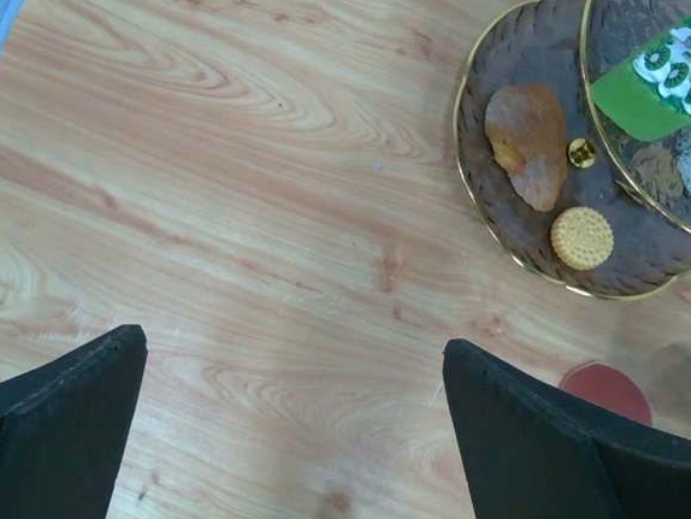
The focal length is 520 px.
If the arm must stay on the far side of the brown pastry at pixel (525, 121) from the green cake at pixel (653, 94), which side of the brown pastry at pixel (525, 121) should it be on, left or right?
left
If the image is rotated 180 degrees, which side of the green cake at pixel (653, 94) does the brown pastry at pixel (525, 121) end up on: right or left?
right
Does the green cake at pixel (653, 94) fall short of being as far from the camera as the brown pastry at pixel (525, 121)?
yes
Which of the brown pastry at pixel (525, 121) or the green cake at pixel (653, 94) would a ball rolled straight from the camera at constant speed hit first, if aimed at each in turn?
the green cake
